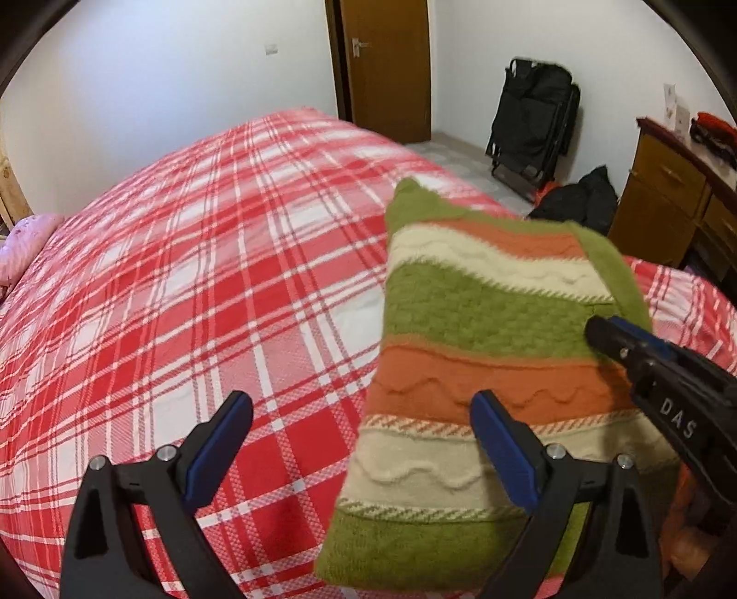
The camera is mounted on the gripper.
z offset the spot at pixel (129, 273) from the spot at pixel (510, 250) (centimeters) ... 10
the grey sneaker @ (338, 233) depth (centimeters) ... no grey sneaker in this image
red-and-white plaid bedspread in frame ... yes
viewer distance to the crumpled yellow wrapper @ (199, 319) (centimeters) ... not in view
